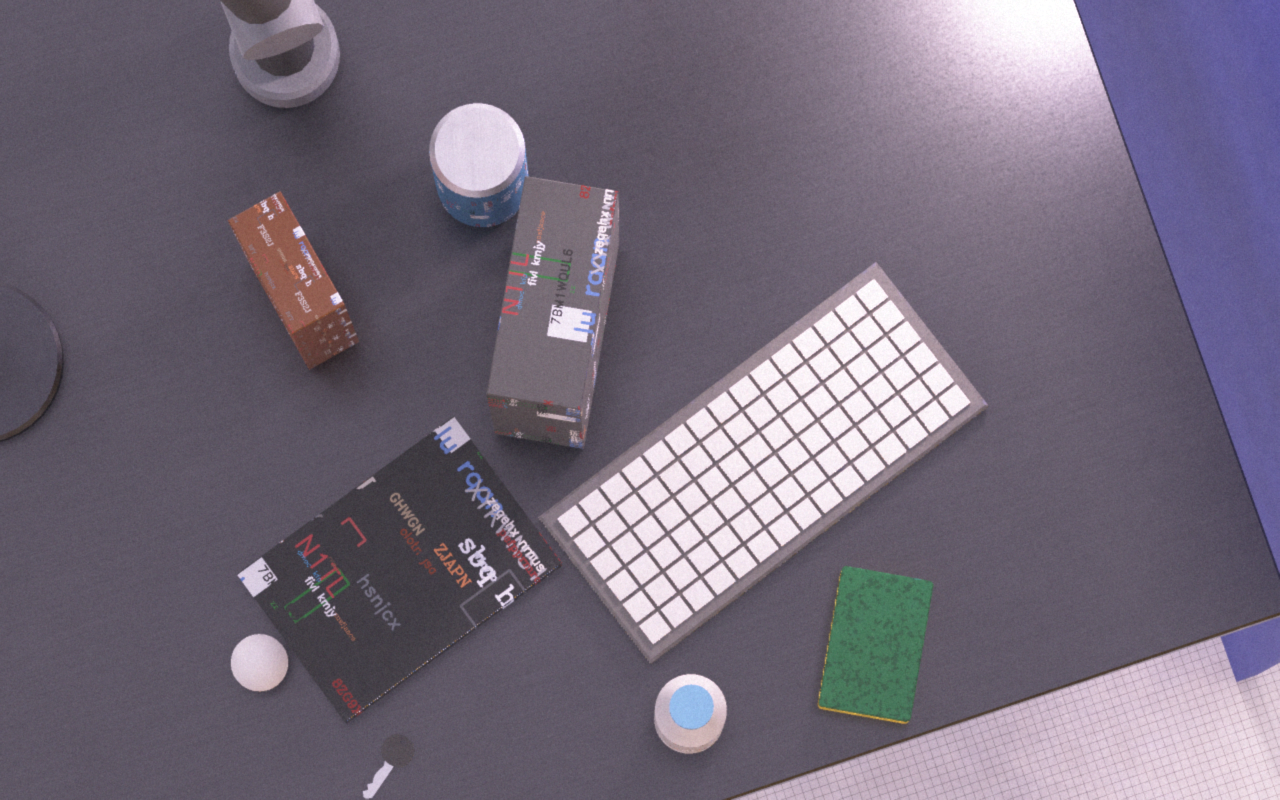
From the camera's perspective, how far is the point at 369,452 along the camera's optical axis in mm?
3091

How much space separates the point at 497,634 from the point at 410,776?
117 millimetres

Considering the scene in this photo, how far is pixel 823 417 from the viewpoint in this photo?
10.109ft

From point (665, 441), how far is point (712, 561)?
9.2 cm

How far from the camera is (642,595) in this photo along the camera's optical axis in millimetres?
3060

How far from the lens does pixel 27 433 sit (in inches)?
121.74

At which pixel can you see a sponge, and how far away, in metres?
(875,644), 3.048 metres

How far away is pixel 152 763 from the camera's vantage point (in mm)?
3060

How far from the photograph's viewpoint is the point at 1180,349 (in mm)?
3103

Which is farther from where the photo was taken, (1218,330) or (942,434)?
(1218,330)

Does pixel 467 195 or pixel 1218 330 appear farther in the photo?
pixel 1218 330

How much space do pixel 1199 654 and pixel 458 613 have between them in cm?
110.2

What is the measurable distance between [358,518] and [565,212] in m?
0.296

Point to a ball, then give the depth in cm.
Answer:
[259, 662], 303.0 cm

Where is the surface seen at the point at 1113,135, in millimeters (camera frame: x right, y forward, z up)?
(339, 3125, 190)

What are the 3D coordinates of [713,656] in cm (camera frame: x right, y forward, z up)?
(5.2, 307.1, -18.1)

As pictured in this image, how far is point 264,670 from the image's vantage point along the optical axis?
9.944ft

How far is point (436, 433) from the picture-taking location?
3.071 m
